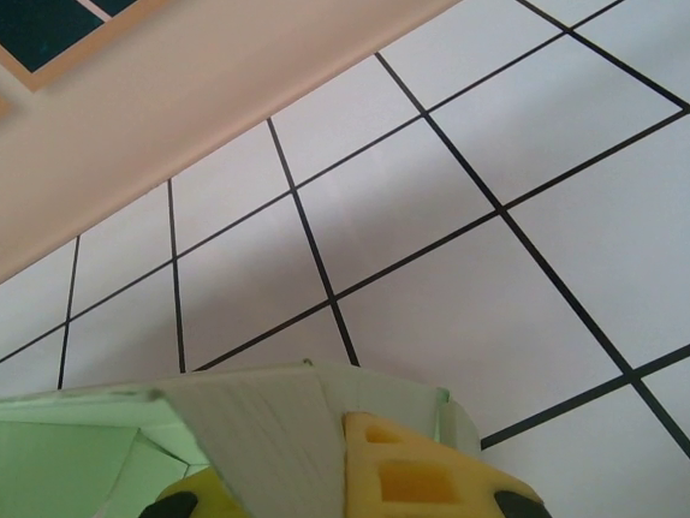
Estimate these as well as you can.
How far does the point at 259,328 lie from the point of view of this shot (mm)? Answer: approx. 269 mm
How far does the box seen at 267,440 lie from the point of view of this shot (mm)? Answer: approx. 59 mm
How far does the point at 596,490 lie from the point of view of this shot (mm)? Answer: approx. 165 mm
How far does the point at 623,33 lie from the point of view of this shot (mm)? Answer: approx. 280 mm
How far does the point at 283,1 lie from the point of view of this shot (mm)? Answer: approx. 363 mm
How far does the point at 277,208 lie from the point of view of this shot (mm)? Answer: approx. 320 mm
